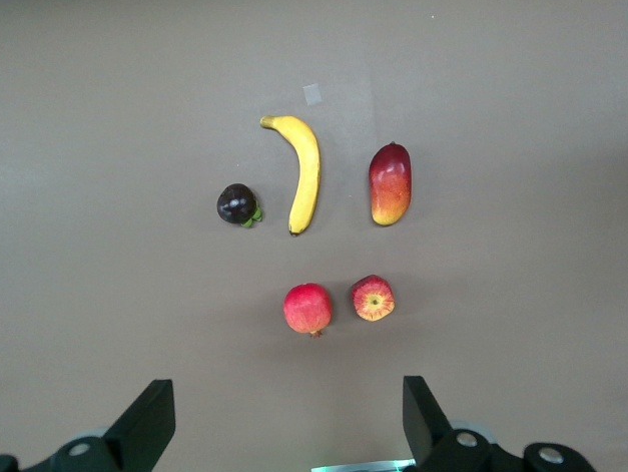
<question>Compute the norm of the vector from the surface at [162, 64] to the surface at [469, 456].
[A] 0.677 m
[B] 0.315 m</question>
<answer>[A] 0.677 m</answer>
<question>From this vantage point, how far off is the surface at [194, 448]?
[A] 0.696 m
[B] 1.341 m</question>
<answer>[A] 0.696 m</answer>
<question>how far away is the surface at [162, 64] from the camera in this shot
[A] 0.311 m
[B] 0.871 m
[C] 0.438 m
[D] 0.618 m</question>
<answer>[D] 0.618 m</answer>
